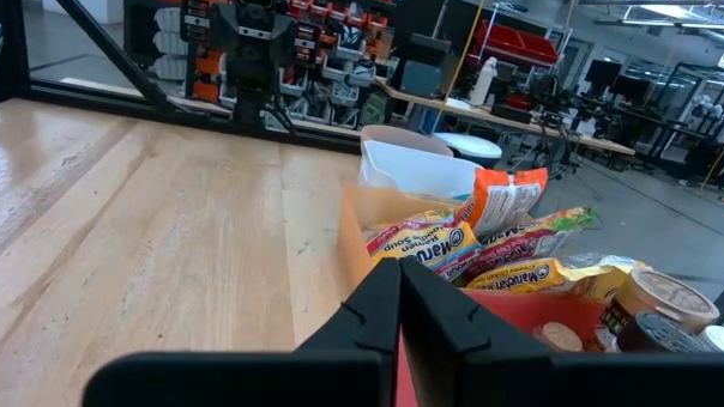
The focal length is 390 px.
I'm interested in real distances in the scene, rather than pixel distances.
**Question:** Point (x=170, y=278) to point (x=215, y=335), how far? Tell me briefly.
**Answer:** The distance of point (x=170, y=278) from point (x=215, y=335) is about 6.7 cm.

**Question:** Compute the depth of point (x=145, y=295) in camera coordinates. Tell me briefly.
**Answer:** The range from the camera to point (x=145, y=295) is 27.9 cm.

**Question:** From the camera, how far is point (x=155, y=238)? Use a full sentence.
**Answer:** The distance between the camera and point (x=155, y=238) comes out to 33.2 cm.

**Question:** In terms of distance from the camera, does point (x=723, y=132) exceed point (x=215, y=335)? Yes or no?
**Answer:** Yes

